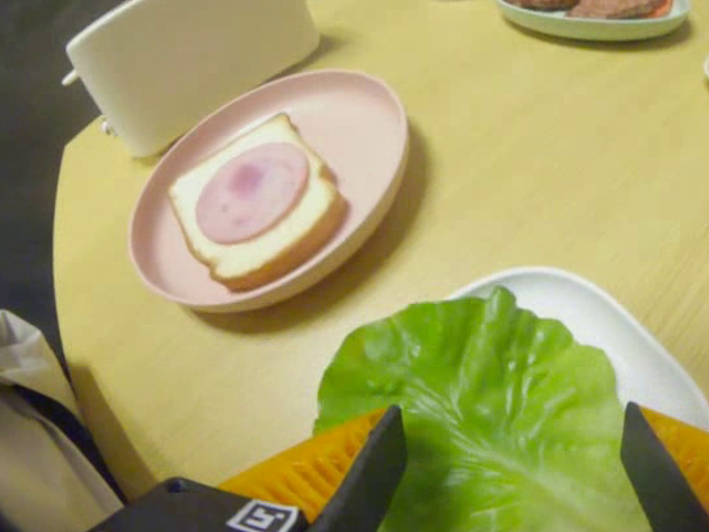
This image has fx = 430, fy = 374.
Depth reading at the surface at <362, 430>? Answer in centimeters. about 13.4cm
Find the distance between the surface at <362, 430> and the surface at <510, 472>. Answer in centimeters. about 5.7cm
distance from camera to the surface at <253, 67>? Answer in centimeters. about 37.0cm
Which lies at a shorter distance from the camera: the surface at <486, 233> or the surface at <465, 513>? the surface at <465, 513>
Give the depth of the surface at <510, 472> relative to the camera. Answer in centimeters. about 13.4cm
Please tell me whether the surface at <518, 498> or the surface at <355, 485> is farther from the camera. the surface at <518, 498>
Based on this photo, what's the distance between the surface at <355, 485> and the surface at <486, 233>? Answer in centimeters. about 17.3cm
